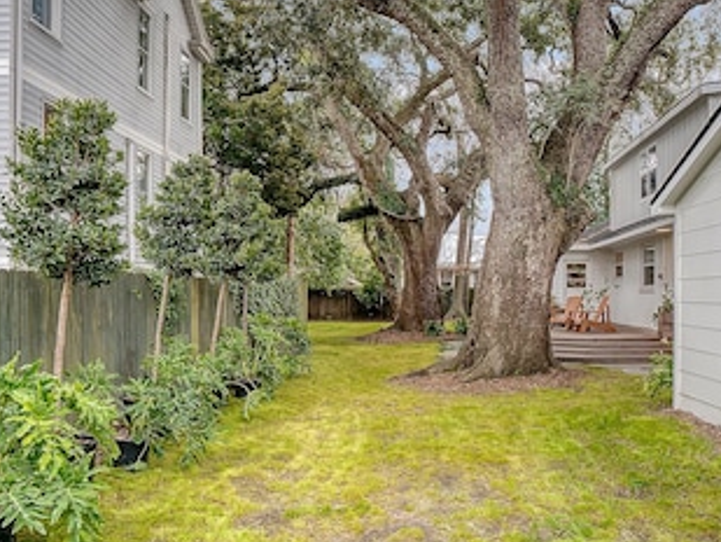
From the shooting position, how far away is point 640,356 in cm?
1340

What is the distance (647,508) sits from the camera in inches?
182

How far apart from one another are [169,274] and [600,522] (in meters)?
6.07

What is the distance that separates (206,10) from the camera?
21.2m

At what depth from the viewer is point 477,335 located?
11323mm

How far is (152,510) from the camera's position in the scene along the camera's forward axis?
5.31 metres

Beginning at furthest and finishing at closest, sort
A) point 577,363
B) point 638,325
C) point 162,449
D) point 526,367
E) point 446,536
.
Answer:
point 638,325, point 577,363, point 526,367, point 162,449, point 446,536

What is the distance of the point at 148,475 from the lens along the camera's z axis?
249 inches

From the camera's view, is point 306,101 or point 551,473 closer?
point 551,473

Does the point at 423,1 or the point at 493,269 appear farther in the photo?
the point at 423,1

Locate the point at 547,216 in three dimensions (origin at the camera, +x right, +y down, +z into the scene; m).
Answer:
(2.98, -0.87, 10.82)

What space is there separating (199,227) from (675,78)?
38.5 feet

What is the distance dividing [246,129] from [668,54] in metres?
11.5

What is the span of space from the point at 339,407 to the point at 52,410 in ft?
17.3

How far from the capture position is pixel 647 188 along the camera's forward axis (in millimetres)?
17269

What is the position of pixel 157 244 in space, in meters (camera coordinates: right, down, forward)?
(-2.21, -0.28, 8.71)

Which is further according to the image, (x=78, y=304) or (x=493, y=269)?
(x=493, y=269)

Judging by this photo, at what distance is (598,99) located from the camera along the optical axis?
10.4 metres

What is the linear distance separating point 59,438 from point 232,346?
6061 millimetres

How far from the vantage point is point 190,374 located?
786 centimetres

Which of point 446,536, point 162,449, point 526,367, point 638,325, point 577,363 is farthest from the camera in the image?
point 638,325

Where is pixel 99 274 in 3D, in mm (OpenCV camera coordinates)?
(-2001, 47, 6186)

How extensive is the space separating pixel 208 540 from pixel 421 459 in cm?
241
